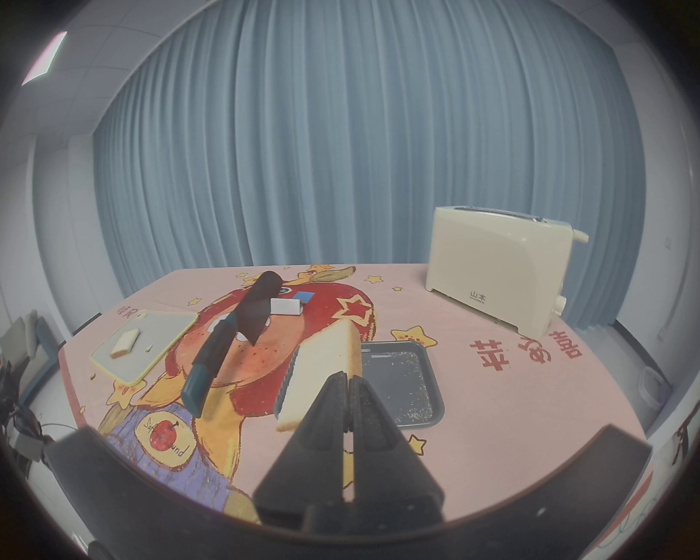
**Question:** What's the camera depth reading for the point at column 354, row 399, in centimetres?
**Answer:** 7.0 centimeters

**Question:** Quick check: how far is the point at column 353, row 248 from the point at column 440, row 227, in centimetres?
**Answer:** 71.0 centimeters

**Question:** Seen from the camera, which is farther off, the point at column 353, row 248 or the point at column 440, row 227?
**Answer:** the point at column 353, row 248

